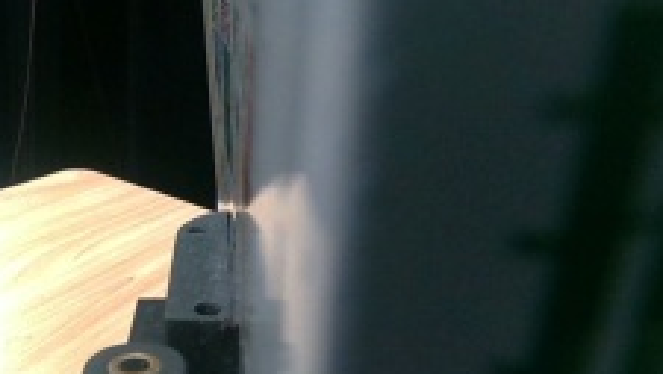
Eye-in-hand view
Of the point at (39, 316) and the magazine at (549, 242), the one sitting further away is the point at (39, 316).
From where the picture was taken, the point at (60, 86) is about 55.9 in away.
The front-to-back separation from the point at (508, 260) back to the point at (98, 242) is 16.2 in.
Checking the point at (72, 204) against the point at (137, 110), the farther from the camera turns out to be the point at (137, 110).
